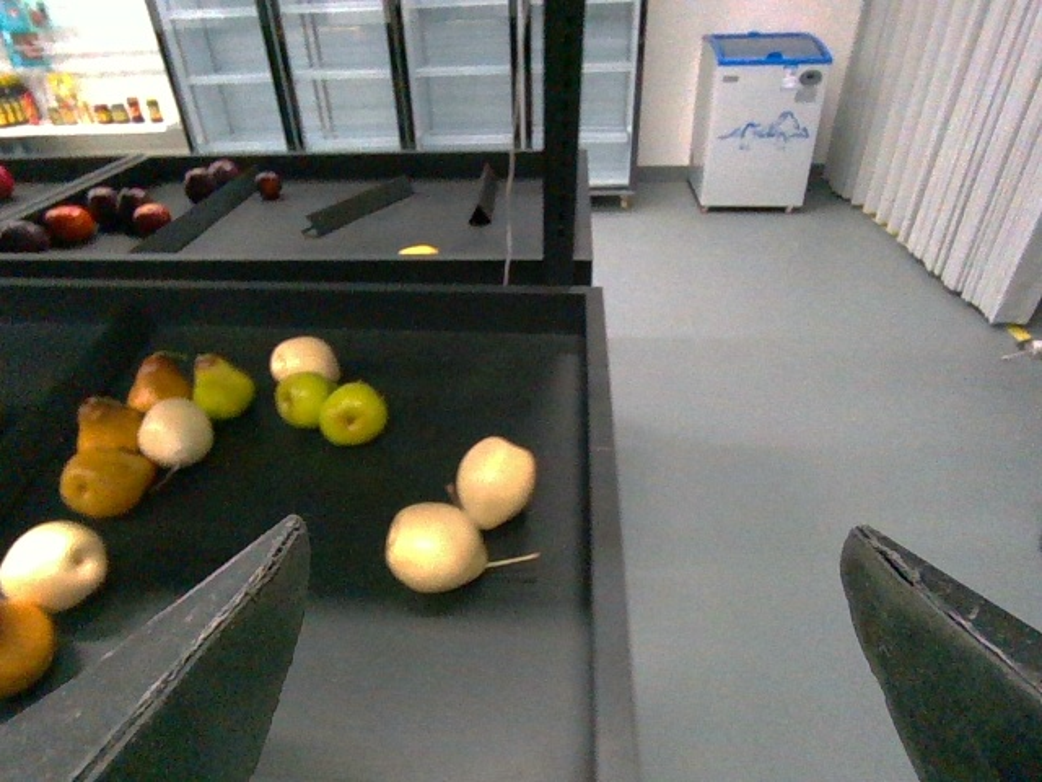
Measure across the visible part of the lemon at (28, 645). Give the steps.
Actual span ≈ 7.2 cm
Edge pixels: (28, 600), (28, 688)
Apparent span = 688 − 600 = 88 px
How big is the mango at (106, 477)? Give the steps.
Actual span ≈ 7.8 cm
Edge pixels: (98, 518), (113, 447)
Apparent span = √((113 − 98)² + (518 − 447)²) = 73 px
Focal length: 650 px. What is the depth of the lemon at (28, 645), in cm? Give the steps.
Distance = focal length × actual span / apparent span = 650 × 7.2 / 88 = 53.2 cm
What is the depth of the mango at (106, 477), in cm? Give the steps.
Distance = focal length × actual span / apparent span = 650 × 7.8 / 73 = 69.5 cm
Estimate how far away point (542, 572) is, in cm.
62.4
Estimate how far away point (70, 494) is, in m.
0.68
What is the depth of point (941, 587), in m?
0.08
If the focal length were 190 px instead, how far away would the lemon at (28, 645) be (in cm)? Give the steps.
Distance = focal length × actual span / apparent span = 190 × 7.2 / 88 = 15.5 cm
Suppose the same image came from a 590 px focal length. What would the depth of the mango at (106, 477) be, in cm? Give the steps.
Distance = focal length × actual span / apparent span = 590 × 7.8 / 73 = 63.0 cm
